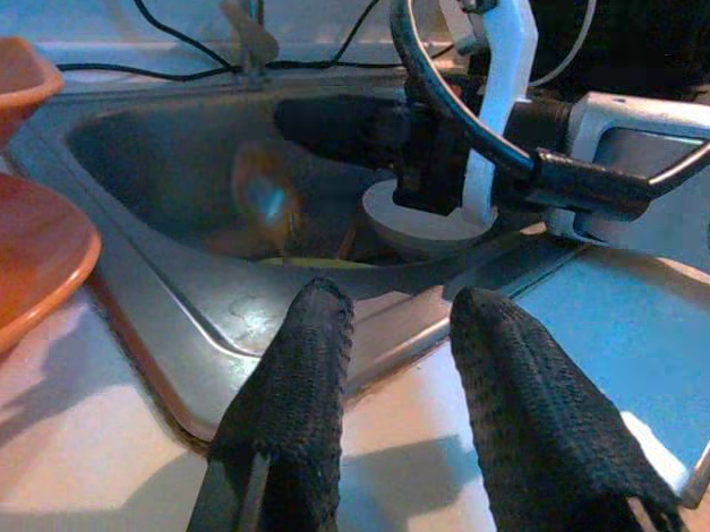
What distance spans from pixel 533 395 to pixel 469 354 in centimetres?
2.6

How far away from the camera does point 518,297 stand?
0.170m

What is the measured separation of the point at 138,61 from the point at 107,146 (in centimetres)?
14.9

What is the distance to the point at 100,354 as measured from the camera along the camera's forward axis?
0.135 meters

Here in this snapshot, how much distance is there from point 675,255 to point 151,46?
51.9cm

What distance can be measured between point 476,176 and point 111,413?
5.65 inches

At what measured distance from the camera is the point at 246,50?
1.611ft

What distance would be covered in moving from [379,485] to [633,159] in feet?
0.474

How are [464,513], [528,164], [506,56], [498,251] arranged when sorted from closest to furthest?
[464,513]
[528,164]
[506,56]
[498,251]

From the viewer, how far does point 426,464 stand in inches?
4.34

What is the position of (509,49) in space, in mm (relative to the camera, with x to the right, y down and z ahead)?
(55, -77, 161)

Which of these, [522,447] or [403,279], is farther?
[403,279]

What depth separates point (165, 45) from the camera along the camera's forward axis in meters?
0.501

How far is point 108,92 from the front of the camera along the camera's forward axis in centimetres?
42.9

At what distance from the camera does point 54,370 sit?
12.9 cm

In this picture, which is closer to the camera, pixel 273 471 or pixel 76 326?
pixel 273 471

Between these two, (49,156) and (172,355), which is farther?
(49,156)

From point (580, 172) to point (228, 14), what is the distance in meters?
0.441

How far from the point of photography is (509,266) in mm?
185

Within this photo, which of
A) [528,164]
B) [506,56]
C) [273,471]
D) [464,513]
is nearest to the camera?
[273,471]

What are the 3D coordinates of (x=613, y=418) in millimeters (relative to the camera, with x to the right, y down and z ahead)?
(35, 21, 61)

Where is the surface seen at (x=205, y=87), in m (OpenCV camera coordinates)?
(-0.155, -0.186, 0.479)

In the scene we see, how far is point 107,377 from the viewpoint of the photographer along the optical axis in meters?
0.127
